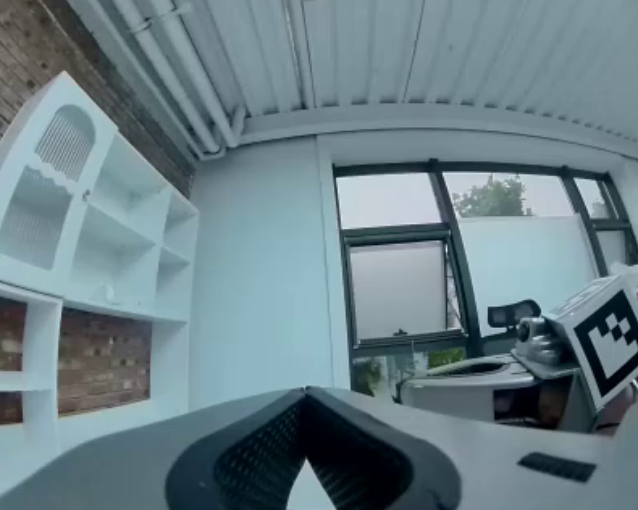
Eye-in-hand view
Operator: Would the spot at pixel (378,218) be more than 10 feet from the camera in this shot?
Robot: No.
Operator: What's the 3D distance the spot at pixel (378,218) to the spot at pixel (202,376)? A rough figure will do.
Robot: ~6 feet.
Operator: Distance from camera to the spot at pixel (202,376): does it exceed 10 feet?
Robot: No.
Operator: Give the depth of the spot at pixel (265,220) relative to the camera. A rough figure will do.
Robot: ~5 feet.
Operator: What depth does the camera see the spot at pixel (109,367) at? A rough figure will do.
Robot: ~3 feet.
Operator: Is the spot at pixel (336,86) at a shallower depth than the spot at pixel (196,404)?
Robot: No.
